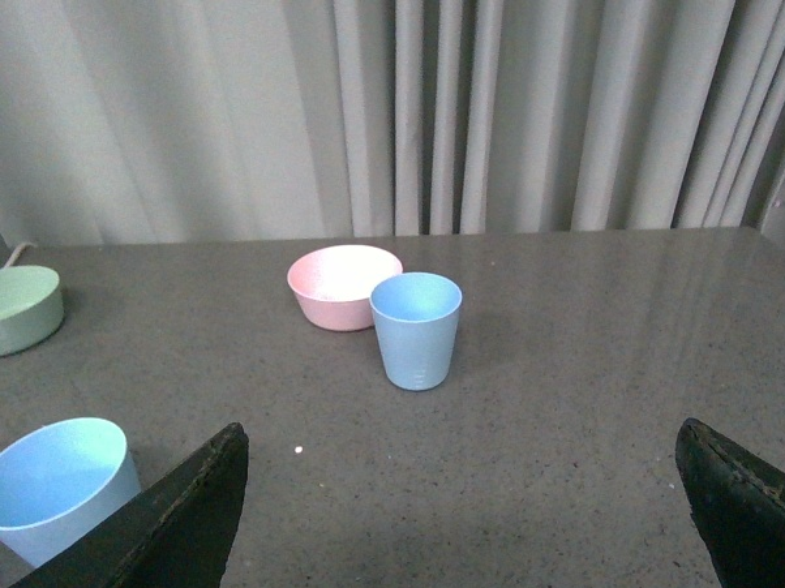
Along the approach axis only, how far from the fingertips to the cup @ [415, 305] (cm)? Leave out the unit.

33.6

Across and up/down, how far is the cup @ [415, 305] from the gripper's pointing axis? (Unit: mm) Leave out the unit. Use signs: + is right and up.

(-11, -155)

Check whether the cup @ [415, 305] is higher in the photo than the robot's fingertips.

yes

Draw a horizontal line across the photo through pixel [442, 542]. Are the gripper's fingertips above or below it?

above

